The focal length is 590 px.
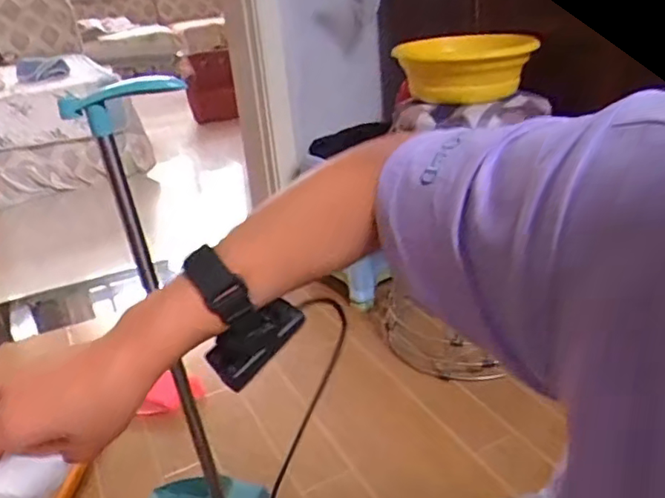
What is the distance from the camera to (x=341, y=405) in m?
1.113

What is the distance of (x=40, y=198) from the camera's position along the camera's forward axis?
215.9 cm

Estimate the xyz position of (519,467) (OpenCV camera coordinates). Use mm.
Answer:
(316, 369, 998)

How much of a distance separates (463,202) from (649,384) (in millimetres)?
118

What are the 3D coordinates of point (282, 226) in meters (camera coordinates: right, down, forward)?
(-0.032, -0.014, 0.373)

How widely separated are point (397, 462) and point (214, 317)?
0.745m

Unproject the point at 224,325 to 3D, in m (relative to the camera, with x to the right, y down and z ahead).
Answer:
(-0.070, 0.050, 0.382)

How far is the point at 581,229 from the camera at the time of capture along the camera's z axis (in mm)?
247

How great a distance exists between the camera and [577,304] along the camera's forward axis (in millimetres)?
254

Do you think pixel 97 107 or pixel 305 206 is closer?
pixel 305 206

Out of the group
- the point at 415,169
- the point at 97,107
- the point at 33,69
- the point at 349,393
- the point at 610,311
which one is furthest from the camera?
the point at 33,69

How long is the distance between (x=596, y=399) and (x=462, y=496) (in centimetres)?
79.9

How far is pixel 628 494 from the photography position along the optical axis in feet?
0.870

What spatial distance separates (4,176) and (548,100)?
1.930 m

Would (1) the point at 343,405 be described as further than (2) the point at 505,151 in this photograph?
Yes

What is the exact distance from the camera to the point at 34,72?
2.331 meters

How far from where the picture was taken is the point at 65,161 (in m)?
2.221

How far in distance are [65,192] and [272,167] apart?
3.261ft

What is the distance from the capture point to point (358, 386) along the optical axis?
116.2 cm

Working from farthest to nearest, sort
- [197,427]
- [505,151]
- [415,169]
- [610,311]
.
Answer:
1. [197,427]
2. [415,169]
3. [505,151]
4. [610,311]

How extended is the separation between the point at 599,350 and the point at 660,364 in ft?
0.080

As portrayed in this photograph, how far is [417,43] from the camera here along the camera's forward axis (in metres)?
1.121
